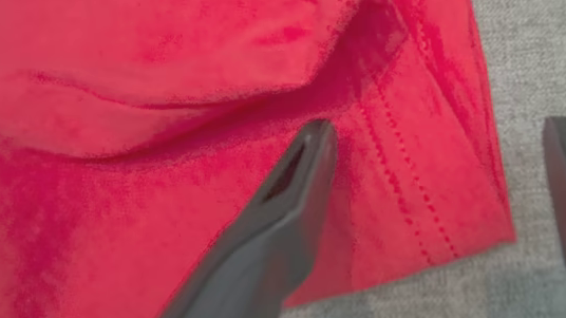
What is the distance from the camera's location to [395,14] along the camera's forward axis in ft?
0.397

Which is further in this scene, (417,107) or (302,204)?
(417,107)

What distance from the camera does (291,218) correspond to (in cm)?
8.6

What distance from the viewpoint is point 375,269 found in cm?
11.5

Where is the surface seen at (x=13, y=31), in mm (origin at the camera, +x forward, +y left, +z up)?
(165, 75, 37)

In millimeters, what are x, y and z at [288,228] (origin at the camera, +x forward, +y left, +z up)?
(85, -1, -11)

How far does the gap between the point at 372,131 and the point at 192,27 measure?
0.058 metres

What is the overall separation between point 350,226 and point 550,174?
45 millimetres

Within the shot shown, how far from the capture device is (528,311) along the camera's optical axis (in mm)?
104

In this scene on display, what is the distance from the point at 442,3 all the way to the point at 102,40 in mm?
92

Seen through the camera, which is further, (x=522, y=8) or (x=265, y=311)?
(x=522, y=8)

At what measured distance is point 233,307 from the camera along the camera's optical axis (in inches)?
2.92

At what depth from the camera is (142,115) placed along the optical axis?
0.385 feet

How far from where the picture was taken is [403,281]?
0.373 ft

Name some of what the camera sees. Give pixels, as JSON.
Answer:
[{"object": "pucker", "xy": [351, 31]}]

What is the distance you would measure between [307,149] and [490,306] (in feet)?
0.168

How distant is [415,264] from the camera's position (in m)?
0.112

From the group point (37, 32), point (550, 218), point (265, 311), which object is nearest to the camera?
point (265, 311)
